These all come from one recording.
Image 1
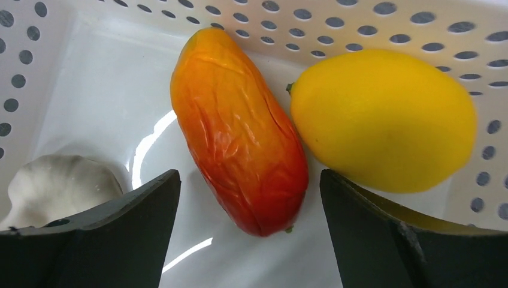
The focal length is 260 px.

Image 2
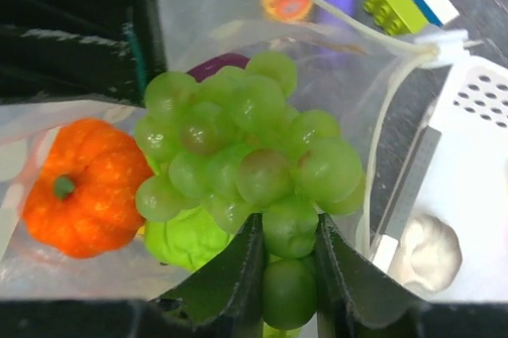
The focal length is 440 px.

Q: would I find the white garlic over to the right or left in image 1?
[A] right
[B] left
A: [B] left
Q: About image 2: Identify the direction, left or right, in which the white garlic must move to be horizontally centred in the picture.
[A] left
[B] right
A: [A] left
